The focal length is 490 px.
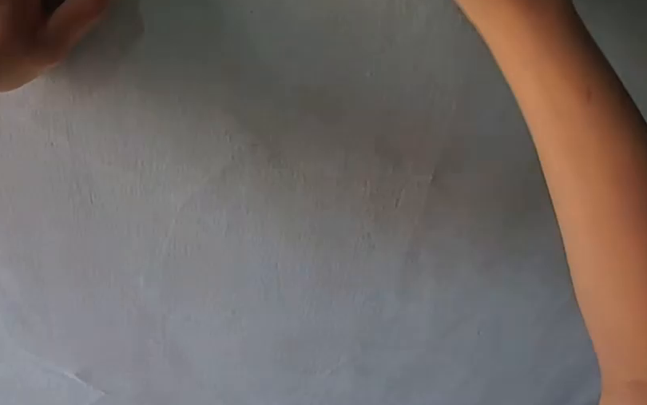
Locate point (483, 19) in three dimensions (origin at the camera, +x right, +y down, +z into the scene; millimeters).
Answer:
(87, -91, 235)

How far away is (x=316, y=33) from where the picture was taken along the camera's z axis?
0.277 metres

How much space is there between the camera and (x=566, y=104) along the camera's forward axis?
0.223 metres

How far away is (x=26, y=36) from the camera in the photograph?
210 millimetres

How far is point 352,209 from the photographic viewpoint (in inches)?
14.24

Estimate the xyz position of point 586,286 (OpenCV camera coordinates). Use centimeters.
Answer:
(15.4, 5.4, 25.6)

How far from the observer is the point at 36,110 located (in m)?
0.267

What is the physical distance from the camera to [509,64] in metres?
0.242

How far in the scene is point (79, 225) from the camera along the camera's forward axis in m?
0.321

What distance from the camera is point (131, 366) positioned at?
0.426 metres

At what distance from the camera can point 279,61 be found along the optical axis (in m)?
0.282

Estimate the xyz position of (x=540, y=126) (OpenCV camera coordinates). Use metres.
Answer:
(0.117, -0.036, 0.243)
